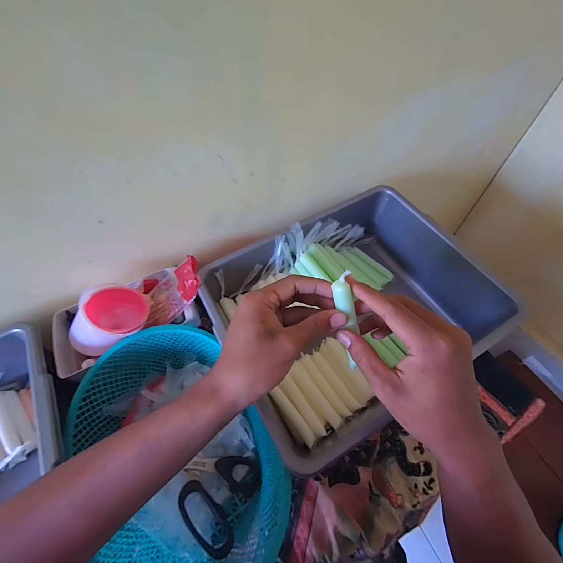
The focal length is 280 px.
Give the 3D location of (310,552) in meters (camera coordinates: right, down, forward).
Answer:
(0.036, 0.331, 0.339)

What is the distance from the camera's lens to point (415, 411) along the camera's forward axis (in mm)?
219

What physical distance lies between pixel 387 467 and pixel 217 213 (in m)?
0.439

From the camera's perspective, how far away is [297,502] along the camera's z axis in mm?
367

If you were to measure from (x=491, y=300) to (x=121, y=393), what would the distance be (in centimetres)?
55.8

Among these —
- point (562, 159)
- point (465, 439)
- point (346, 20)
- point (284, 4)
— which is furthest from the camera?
point (562, 159)

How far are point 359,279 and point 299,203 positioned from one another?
174mm

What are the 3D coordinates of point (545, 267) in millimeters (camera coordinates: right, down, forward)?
(758, -41, 800)

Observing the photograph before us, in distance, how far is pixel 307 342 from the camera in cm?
24.1

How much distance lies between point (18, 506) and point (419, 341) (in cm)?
31.8

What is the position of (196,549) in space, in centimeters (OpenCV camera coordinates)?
(-10.0, 31.4, 32.6)

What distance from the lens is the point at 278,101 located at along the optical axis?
14.77 inches

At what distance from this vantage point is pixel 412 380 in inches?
8.60

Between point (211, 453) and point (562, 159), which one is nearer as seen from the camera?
point (211, 453)

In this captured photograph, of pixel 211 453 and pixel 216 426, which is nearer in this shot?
pixel 216 426

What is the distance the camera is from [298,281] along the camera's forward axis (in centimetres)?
26.2

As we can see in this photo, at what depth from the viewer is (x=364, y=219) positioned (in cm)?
53.9

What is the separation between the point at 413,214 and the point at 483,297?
0.551ft

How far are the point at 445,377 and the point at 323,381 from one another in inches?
9.30

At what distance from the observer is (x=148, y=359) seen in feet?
1.365

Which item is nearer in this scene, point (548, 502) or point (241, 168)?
point (241, 168)

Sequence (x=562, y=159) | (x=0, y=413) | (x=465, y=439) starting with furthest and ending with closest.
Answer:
(x=562, y=159), (x=0, y=413), (x=465, y=439)

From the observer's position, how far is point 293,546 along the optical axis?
1.126ft
